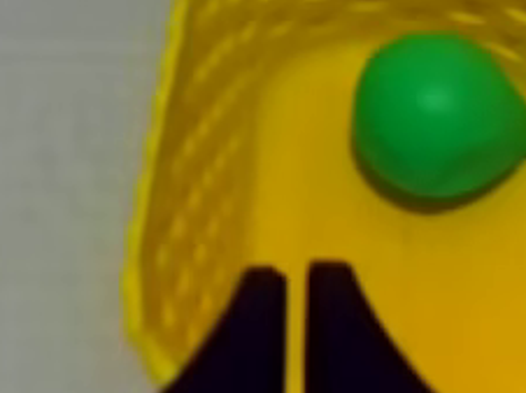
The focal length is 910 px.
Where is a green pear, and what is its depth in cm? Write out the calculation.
Pixel: (448, 119)
Edge pixels: (389, 44), (479, 194)
Span in pixels = √((479 − 389)² + (194 − 44)²) = 175 px
Real span ≈ 6.8 cm
Distance = focal length × real span ÷ span in pixels = 910 × 6.8 ÷ 175 = 35.4 cm
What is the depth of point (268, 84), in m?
0.373
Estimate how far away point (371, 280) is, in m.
0.337
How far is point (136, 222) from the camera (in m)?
0.233
